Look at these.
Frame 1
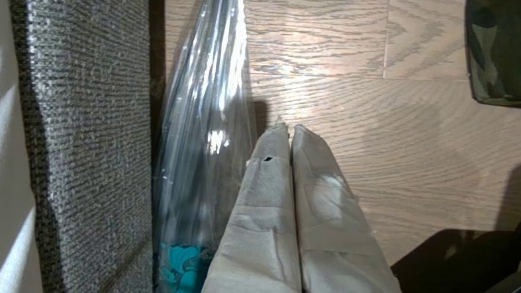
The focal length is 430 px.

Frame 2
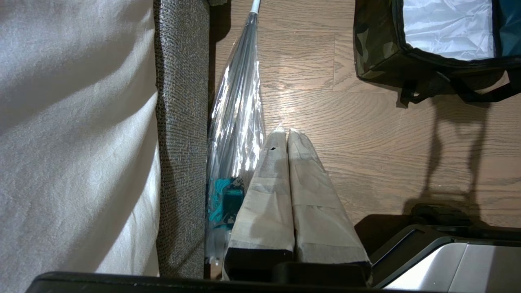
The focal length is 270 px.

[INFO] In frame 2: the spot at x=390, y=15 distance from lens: 0.444 metres
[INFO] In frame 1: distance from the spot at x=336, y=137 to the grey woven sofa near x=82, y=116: 0.350 metres
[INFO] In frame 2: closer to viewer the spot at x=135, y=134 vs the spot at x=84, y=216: the spot at x=84, y=216
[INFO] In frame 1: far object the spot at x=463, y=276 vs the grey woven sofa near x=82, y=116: the spot at x=463, y=276
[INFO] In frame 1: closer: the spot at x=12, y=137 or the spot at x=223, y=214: the spot at x=12, y=137
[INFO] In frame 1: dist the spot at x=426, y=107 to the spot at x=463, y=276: 0.230 metres
